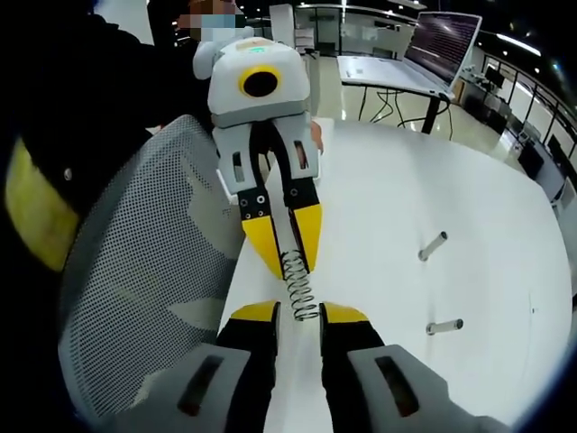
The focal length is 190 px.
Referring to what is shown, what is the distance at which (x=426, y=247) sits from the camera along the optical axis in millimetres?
205

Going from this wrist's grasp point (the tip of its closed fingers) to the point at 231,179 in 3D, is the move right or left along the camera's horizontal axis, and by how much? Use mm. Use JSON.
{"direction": "left", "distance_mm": 52}

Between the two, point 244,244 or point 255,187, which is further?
point 244,244

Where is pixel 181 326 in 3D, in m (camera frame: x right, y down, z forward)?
(-0.140, 0.129, 0.178)

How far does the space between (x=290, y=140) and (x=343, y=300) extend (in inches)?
6.97

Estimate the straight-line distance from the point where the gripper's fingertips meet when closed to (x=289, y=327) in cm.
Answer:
8.6

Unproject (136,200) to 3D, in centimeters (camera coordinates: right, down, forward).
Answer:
(-17.0, -2.2, 15.2)

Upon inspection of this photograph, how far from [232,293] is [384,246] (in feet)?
0.675

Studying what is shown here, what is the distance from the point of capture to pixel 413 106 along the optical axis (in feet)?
6.713

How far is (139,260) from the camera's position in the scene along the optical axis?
0.492ft

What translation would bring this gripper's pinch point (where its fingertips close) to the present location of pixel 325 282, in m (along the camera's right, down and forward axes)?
(0.031, 0.011, 0.091)

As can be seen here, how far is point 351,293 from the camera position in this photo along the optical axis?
0.673 ft

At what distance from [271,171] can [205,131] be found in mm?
146

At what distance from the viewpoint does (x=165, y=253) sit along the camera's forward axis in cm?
17.9

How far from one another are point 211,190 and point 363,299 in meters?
0.236

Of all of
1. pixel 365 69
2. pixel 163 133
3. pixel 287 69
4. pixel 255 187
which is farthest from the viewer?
pixel 365 69

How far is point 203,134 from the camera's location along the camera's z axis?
0.211 m

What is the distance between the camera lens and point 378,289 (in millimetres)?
204

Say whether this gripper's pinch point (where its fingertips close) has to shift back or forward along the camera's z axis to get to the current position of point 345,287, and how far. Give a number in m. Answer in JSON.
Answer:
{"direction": "forward", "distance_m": 0.085}

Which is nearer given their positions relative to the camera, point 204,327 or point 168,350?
point 168,350

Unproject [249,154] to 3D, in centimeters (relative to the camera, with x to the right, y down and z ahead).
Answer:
(-3.6, -5.1, 13.8)

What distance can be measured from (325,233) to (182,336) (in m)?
0.235

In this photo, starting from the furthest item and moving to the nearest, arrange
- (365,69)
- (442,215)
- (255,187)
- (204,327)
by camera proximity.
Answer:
(365,69) → (442,215) → (204,327) → (255,187)

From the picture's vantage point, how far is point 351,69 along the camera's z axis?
1.067 feet

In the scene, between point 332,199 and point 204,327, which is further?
point 332,199

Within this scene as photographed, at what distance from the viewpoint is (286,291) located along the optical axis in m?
0.214

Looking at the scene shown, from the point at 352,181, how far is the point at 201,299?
289 millimetres
